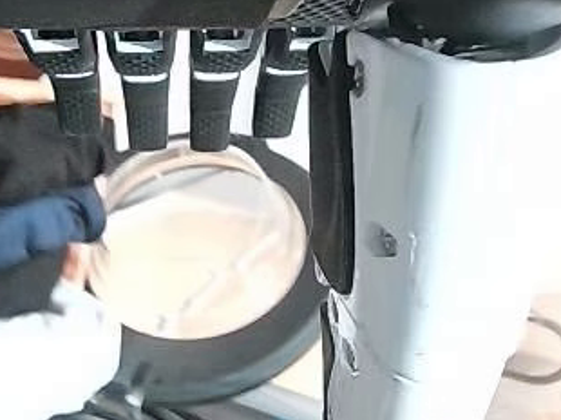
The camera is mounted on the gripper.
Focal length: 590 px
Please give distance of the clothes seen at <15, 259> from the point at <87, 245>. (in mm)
127
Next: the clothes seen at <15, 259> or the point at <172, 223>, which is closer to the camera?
clothes seen at <15, 259>
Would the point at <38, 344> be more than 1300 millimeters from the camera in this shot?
No
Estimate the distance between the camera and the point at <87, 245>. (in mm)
600
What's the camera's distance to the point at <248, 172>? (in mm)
740
